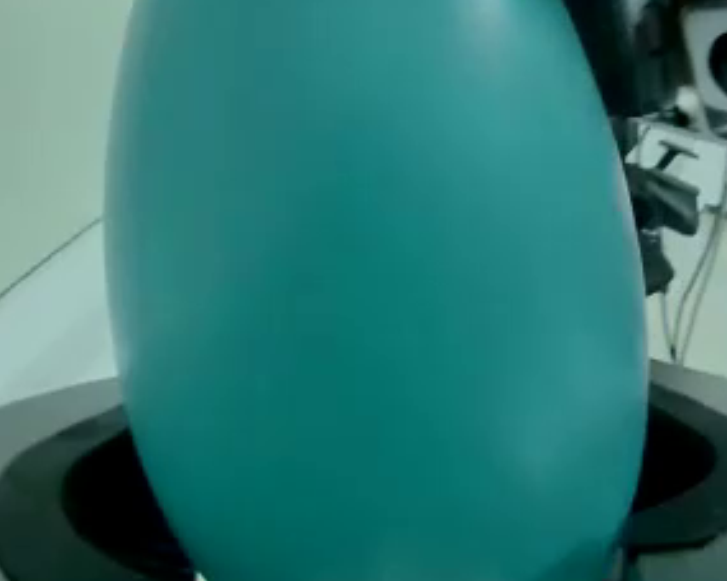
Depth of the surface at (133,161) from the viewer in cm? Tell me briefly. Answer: Somewhere near 7.2 cm.
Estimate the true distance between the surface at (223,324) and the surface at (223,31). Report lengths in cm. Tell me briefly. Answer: It's about 5.6 cm.
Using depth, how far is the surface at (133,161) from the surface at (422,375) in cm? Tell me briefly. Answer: Straight line: 7.1 cm.
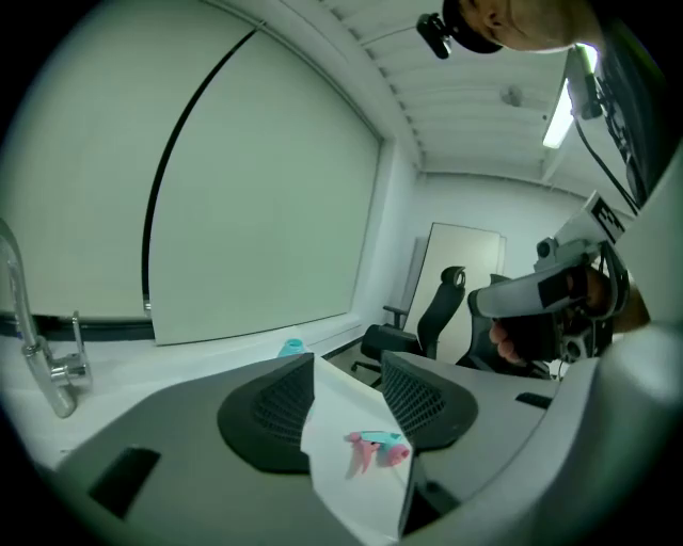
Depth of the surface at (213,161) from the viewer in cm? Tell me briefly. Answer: Somewhere near 61.1 cm.
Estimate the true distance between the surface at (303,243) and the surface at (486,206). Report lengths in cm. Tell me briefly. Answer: It's about 251.2 cm.
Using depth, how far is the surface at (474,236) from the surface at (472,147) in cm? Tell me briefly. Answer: Straight line: 127.2 cm.
